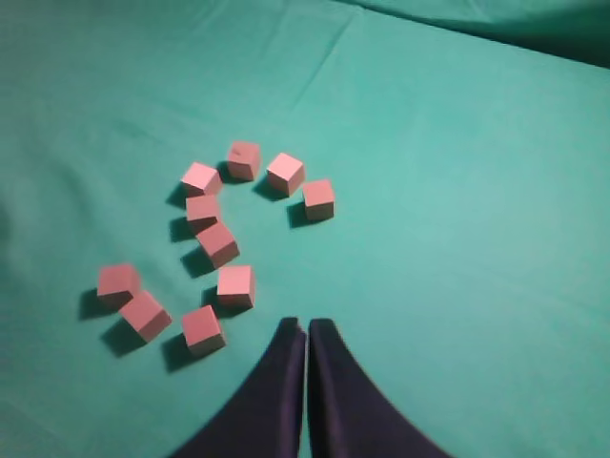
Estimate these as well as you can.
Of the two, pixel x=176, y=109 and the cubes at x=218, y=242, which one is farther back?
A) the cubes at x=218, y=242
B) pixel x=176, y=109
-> B)
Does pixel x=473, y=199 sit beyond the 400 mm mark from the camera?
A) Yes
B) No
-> A)
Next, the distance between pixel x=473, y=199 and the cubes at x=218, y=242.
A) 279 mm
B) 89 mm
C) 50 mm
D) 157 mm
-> A)
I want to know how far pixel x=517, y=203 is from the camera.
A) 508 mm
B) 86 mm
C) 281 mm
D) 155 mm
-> A)
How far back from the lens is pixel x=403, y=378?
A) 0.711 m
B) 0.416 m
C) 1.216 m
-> B)
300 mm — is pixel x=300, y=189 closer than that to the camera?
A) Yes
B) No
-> B)
